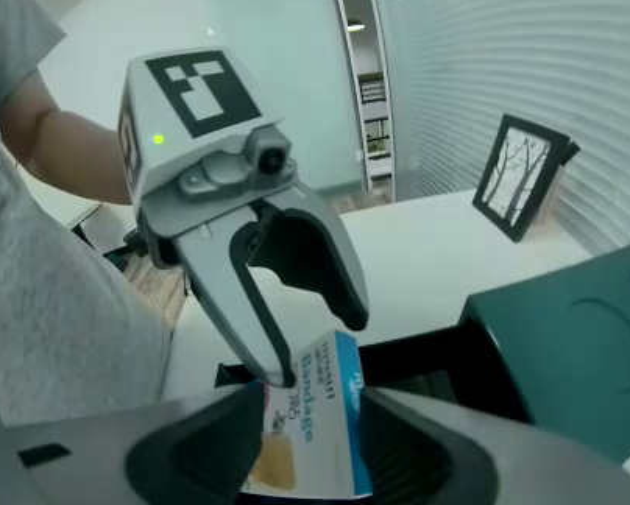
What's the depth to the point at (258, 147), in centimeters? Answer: 12.2 cm
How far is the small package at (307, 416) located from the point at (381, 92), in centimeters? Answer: 246.6 cm
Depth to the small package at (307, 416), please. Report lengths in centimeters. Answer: 10.6 cm
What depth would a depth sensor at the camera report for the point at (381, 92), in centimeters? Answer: 191.8 cm
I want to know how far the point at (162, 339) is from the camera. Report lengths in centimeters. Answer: 26.7 cm
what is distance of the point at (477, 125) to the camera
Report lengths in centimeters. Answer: 45.7 cm
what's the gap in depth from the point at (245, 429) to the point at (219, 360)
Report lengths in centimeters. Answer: 16.9 cm
